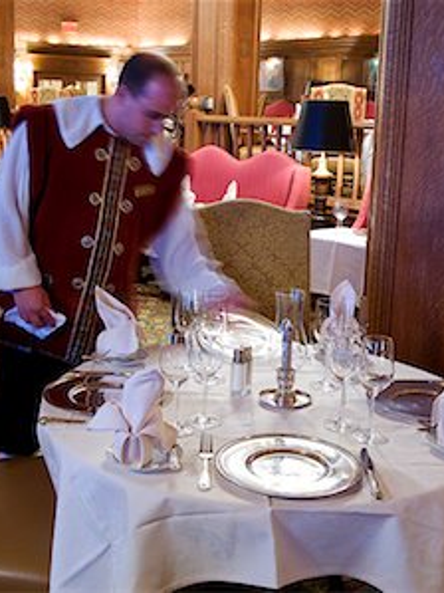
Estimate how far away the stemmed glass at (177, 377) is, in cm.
179.5
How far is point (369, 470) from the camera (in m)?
1.50
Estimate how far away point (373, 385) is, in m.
1.80
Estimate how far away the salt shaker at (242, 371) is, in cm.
188.6
